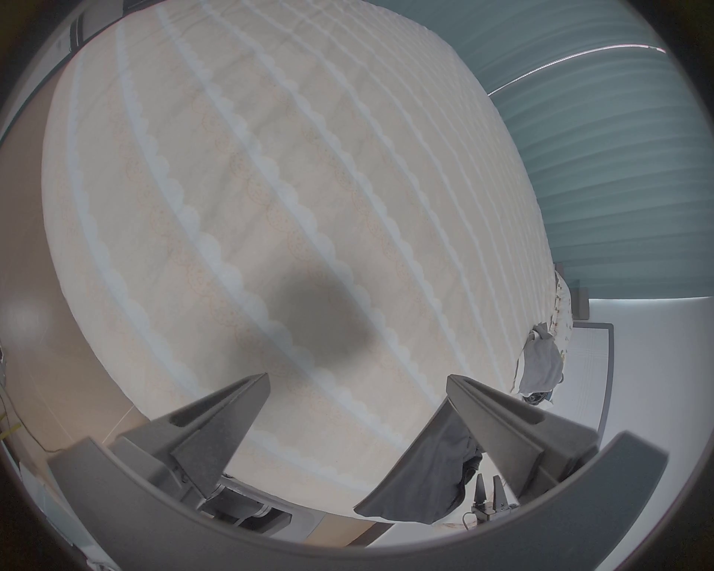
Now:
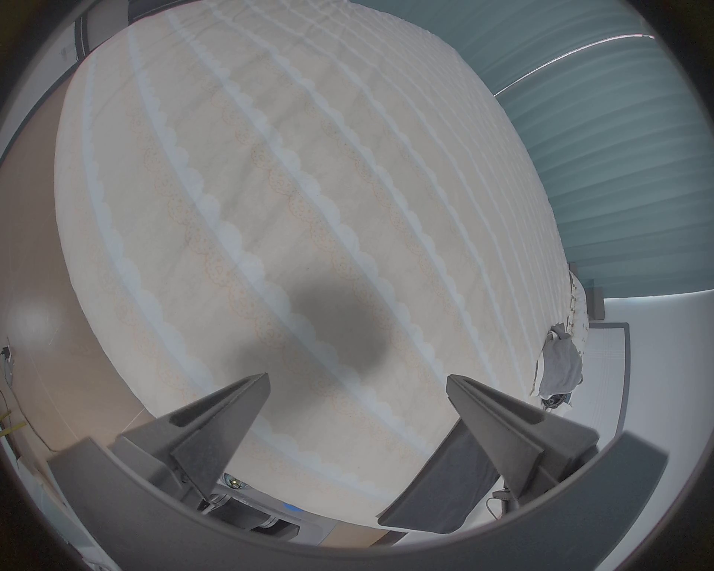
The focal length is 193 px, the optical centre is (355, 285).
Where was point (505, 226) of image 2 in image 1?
[488, 229]
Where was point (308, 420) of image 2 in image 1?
[287, 418]
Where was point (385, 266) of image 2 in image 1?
[360, 273]
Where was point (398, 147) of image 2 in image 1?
[380, 152]
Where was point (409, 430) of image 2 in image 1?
[385, 427]
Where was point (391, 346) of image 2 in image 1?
[365, 349]
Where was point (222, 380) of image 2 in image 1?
[207, 382]
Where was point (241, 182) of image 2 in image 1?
[220, 192]
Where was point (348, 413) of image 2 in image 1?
[324, 411]
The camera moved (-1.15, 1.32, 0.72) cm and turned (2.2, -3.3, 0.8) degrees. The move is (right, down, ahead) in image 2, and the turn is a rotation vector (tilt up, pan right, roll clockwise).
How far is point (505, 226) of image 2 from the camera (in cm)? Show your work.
Same point in image 1: (488, 229)
Lens distortion: too large to triangulate
Depth by eye ≈ 31.1 cm
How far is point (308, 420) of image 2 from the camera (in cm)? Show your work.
Same point in image 1: (287, 418)
Lens distortion: too large to triangulate
Depth by eye ≈ 13.3 cm
